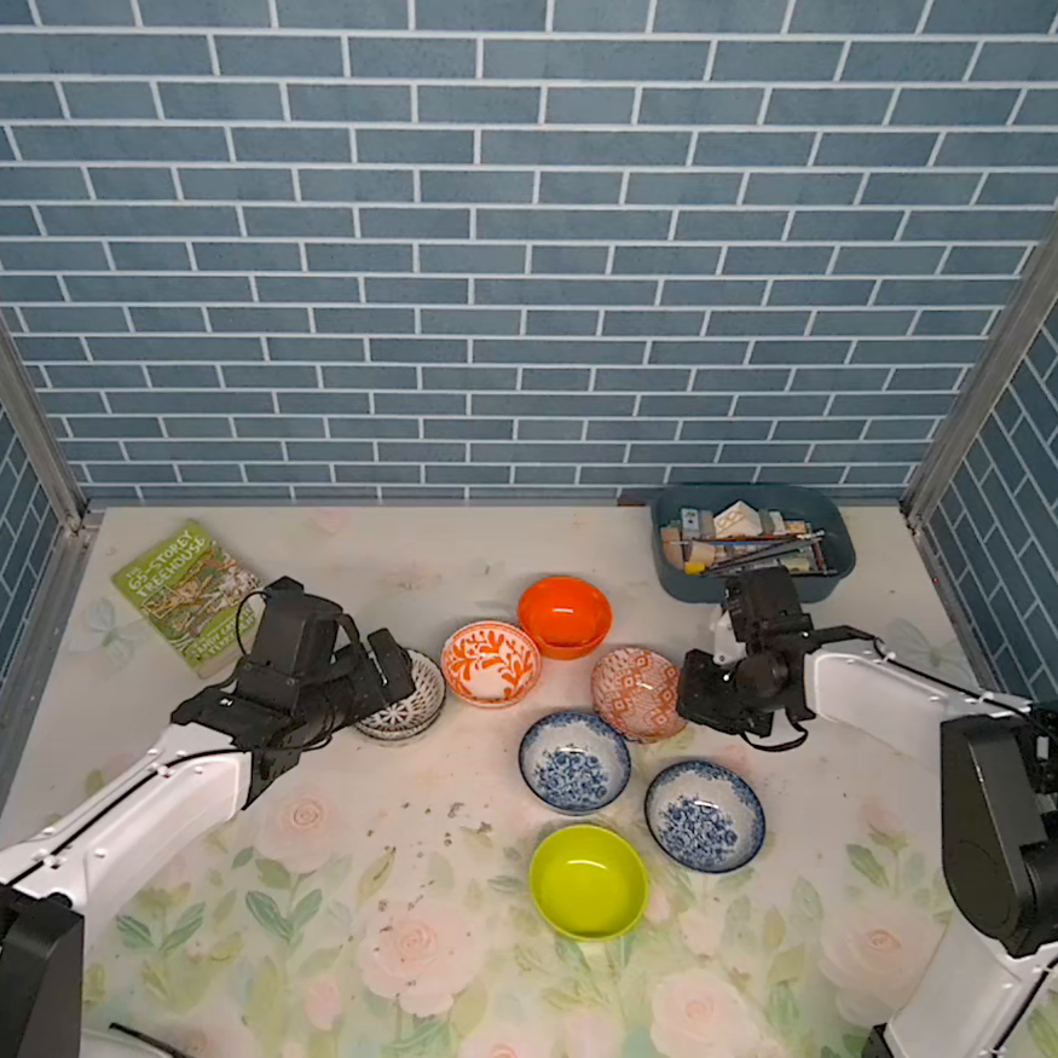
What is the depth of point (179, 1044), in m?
0.80
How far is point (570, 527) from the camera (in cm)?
121.6
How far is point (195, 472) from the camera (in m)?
1.23
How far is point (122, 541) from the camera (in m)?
1.19
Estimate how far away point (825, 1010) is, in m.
0.83
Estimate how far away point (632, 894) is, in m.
0.87
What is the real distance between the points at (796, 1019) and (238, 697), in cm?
58.8
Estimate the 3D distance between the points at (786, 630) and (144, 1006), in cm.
68.1
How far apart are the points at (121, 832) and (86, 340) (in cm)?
75.3
